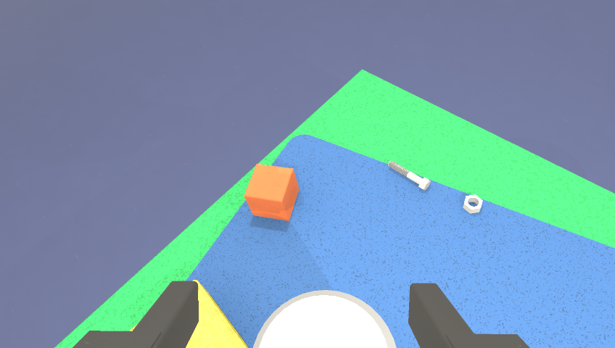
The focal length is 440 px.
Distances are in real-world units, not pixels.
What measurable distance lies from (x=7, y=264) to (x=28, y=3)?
4.178 ft

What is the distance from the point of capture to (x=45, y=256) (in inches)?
44.37

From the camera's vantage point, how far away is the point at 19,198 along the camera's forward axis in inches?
49.27

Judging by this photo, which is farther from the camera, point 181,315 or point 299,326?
point 299,326

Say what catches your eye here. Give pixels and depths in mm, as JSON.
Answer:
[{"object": "nut", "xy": [474, 200], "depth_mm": 358}, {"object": "cube", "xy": [272, 192], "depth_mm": 354}, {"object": "bolt", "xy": [410, 175], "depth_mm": 375}]

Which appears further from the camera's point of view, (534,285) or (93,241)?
(93,241)

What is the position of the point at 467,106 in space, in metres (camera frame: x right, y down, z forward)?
(0.438, -0.186, 1.212)

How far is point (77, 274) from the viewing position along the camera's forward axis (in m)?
1.083

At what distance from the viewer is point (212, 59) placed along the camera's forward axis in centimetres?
148.3

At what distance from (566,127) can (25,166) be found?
1518 mm

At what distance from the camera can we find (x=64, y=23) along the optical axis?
174.2 centimetres

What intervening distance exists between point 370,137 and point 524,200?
5.58 inches

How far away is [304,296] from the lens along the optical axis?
210 millimetres

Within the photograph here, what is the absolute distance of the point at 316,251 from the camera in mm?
355

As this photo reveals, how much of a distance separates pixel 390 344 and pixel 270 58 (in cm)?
133.9

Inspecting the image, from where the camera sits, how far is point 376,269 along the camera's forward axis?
1.114 ft

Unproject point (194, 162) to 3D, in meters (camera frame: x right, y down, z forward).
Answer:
(-0.317, -0.033, 1.237)

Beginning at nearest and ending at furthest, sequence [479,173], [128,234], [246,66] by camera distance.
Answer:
[479,173] < [128,234] < [246,66]
